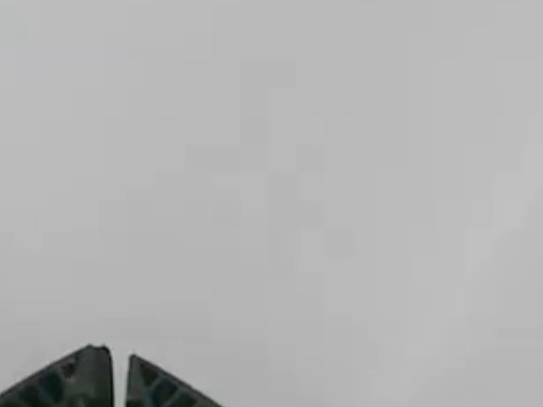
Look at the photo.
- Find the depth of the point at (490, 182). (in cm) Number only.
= 62.8
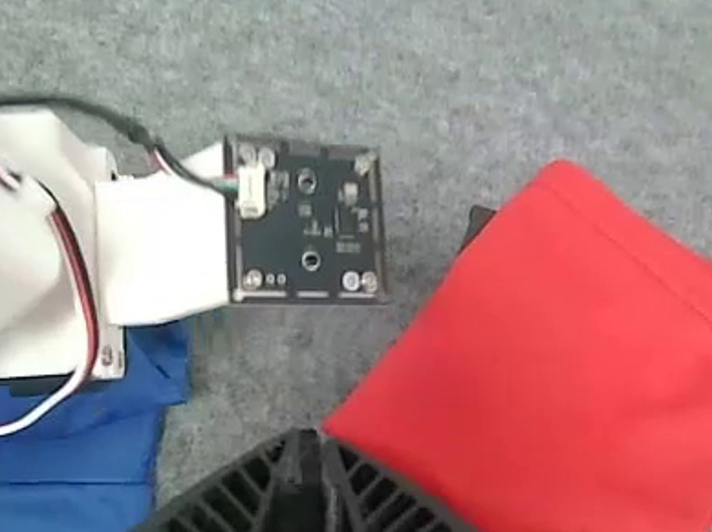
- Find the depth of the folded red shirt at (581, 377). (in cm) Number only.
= 32.7
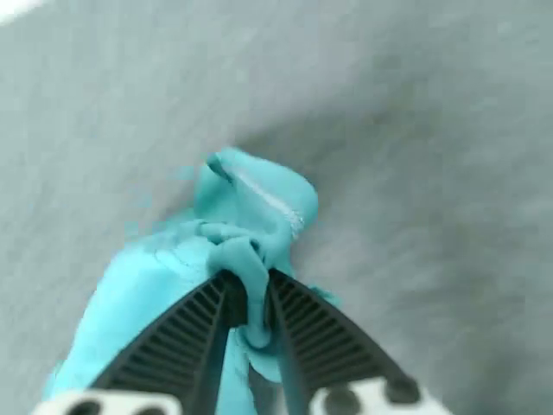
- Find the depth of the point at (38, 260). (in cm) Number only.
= 29.5
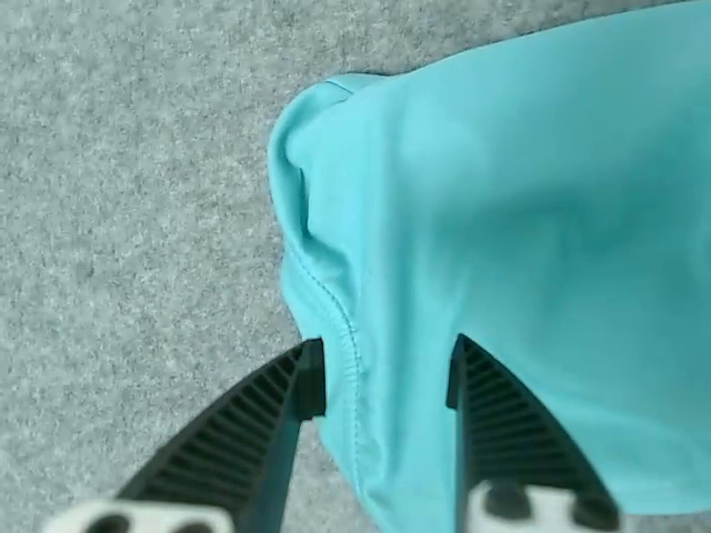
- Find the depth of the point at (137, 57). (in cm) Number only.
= 19.4
